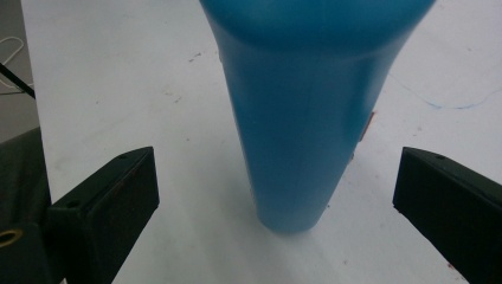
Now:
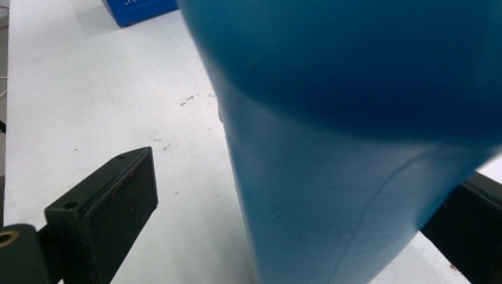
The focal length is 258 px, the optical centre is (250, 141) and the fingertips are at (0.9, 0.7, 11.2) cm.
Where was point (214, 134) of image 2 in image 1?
[220, 88]
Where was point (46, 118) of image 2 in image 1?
[67, 75]
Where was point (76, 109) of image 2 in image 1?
[93, 66]
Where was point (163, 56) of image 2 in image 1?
[170, 13]
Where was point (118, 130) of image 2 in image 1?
[134, 85]
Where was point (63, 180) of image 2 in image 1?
[89, 129]
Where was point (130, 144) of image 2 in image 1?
[145, 99]
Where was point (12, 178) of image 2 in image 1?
[46, 127]
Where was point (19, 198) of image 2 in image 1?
[55, 142]
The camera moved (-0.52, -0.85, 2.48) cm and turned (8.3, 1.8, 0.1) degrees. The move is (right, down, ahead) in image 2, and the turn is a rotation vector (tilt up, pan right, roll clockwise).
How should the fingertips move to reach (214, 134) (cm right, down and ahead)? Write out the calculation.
Same point in image 1: (220, 88)
Lens distortion: small
With the camera's turn undone = (220, 88) rotated by (-8.3, -1.8, -0.1) degrees = (212, 126)
Parallax in y = 126 - 134 = -8 px, too small to triangulate
Estimated depth: about 22.1 cm
Right of the camera = (x - centre x) * depth / focal length = (214 - 250) * 22.1 / 258 = -3.1 cm
Down from the camera = (y - centre y) * depth / focal length = (134 - 141) * 22.1 / 258 = -0.6 cm
Offset = (right, down, depth) - fingertips = (-3.1, -0.6, 22.1) - (0.9, 0.7, 11.2) = (-4.0, -1.3, 10.9) cm
If I closed now, would that point be between the fingertips? no
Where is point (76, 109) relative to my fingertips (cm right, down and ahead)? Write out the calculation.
Same point in image 1: (93, 66)
Lens distortion: small
With the camera's turn undone = (93, 66) rotated by (-8.3, -1.8, -0.1) degrees = (87, 104)
Parallax in x = 87 - 76 = 11 px
Pixels from centre = 87 - 250 = -163 px
Depth = (focal length * move right - pixels from centre * move ahead) / parallax = (258 * (-0.52) - (-163) * 2.48) / 11 = (-134.16 - (-404.24)) / 11 = 270.08 / 11 = 24.6 cm
Right of the camera: about -16.8 cm
Down from the camera: about -3.1 cm
Offset = (right, down, depth) - fingertips = (-16.8, -3.1, 24.6) - (0.9, 0.7, 11.2) = (-17.7, -3.8, 13.4) cm
If I closed now, would that point be between the fingertips? no
